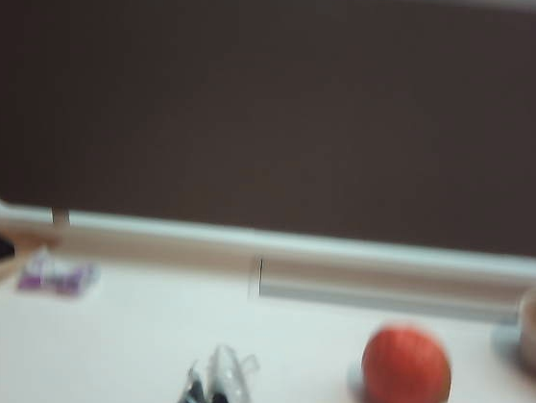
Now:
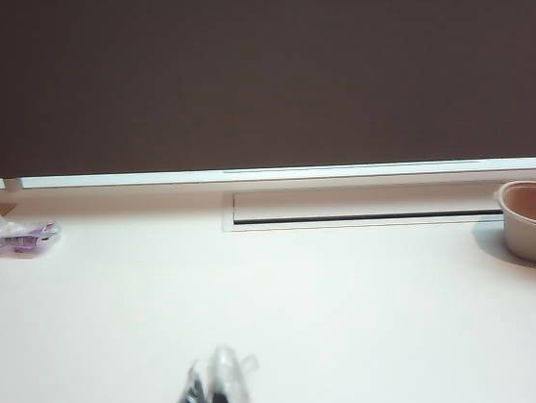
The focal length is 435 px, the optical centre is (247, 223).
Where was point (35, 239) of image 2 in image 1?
[76, 281]
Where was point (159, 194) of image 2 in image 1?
[193, 248]
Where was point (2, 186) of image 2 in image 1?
[50, 218]
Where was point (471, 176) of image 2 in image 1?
[494, 273]
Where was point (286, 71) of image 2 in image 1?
[327, 154]
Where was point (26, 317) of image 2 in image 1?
[61, 361]
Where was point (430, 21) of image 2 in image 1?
[468, 128]
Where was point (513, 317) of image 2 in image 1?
out of view
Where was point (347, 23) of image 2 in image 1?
[389, 120]
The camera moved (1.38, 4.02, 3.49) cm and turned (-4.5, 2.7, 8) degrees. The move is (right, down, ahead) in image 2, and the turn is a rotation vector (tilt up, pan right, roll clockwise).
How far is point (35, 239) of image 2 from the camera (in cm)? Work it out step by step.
Match in image 1: (76, 281)
Lens distortion: small
Corrected for the turn = (76, 281) rotated by (4.5, -2.7, -8) degrees = (61, 272)
Disparity in y = 272 − 239 = 33 px
Pixels from centre = 272 − 223 = 49 px
Depth = (focal length × move down − pixels from centre × move ahead) / disparity = (435 × 4.02 − 49 × 3.49) / 33 = (1748.7 − 171.01) / 33 = 1577.69 / 33 = 47.8 cm
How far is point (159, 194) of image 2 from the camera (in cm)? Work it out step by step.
Match in image 1: (193, 248)
Lens distortion: small
Corrected for the turn = (193, 248) rotated by (4.5, -2.7, -8) degrees = (174, 223)
Disparity in y = 223 − 194 = 29 px
Pixels from centre = 223 − 223 = 0 px
Depth = (focal length × move down − pixels from centre × move ahead) / disparity = (435 × 4.02 − 0 × 3.49) / 29 = (1748.7 − 0) / 29 = 1748.7 / 29 = 60.3 cm
